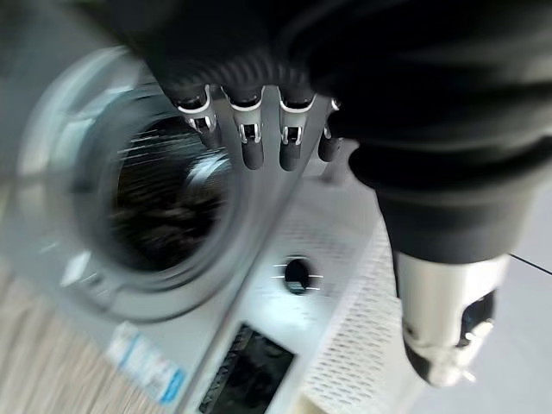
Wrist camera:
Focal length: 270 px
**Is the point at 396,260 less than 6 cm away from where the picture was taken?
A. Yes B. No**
B.

